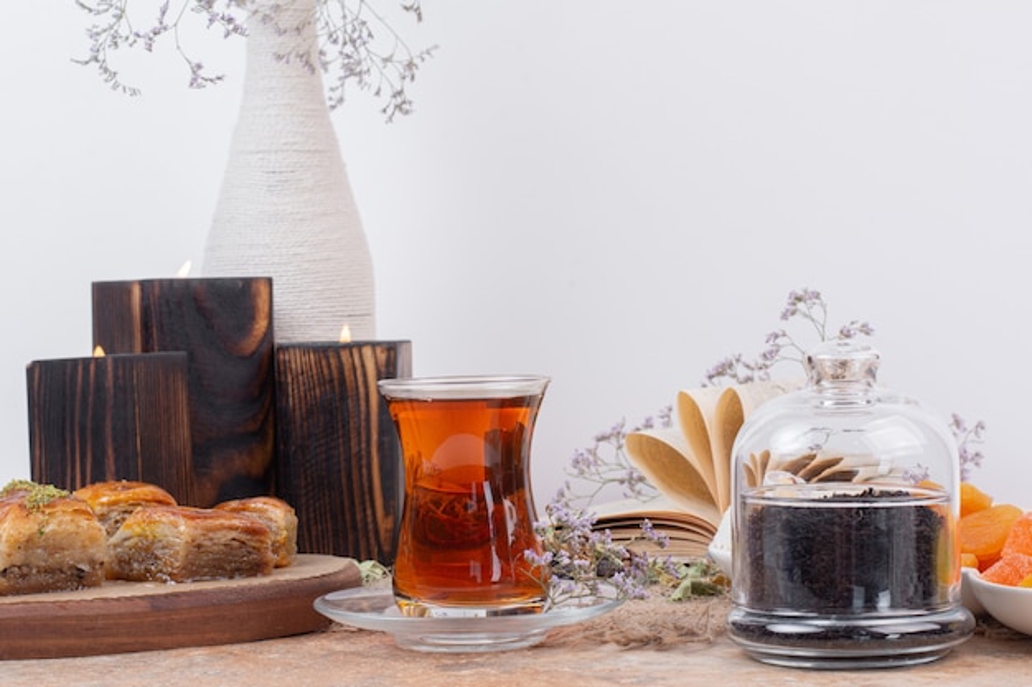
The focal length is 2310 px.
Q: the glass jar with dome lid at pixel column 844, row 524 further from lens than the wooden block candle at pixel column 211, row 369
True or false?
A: false
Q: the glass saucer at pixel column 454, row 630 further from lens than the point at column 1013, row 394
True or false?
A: false
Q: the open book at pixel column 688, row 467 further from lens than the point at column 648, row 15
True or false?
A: false
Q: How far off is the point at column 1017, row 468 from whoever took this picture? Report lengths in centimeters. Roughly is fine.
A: 131 cm.
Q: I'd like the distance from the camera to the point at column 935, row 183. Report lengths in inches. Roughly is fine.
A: It's roughly 52 in from the lens.
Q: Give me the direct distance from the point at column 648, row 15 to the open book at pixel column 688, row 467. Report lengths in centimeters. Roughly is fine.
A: About 33 cm apart.
